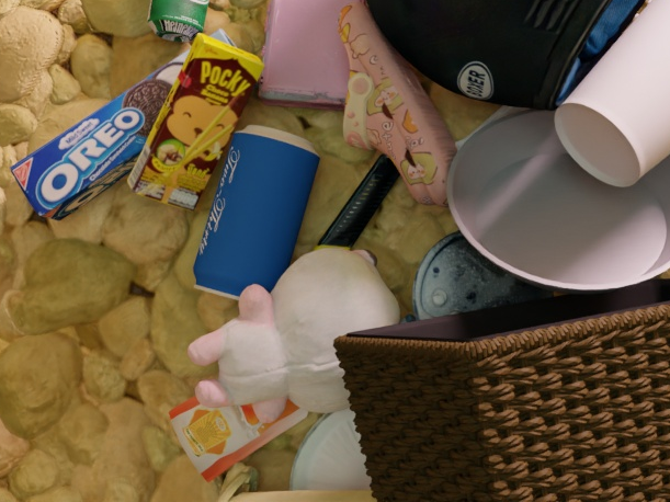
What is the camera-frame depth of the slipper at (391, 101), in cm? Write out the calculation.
Edges: (357, 0), (442, 204)
Physical size across the line of sight ≈ 19.3 cm
Size in pixels = √((442 − 357)² + (204 − 0)²) = 221 px
Focal length ≈ 1010 px
Distance from the camera = focal length × physical size ÷ size in pixels = 1010 × 19.3 ÷ 221 = 88.2 cm
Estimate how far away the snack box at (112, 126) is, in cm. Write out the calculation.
Edges: (13, 176), (189, 58)
Physical size across the line of sight ≈ 19.2 cm
Size in pixels = √((189 − 13)² + (176 − 58)²) = 212 px
Distance from the camera = focal length × physical size ÷ size in pixels = 1010 × 19.2 ÷ 212 = 91.5 cm
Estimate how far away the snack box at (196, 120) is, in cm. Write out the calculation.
Edges: (233, 46), (158, 201)
Physical size across the line of sight ≈ 14.9 cm
Size in pixels = √((233 − 158)² + (201 − 46)²) = 172 px
Distance from the camera = focal length × physical size ÷ size in pixels = 1010 × 14.9 ÷ 172 = 87.5 cm
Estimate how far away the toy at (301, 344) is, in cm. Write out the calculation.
Edges: (199, 401), (373, 257)
Physical size across the line of sight ≈ 18.3 cm
Size in pixels = √((373 − 199)² + (401 − 257)²) = 226 px
Distance from the camera = focal length × physical size ÷ size in pixels = 1010 × 18.3 ÷ 226 = 81.8 cm
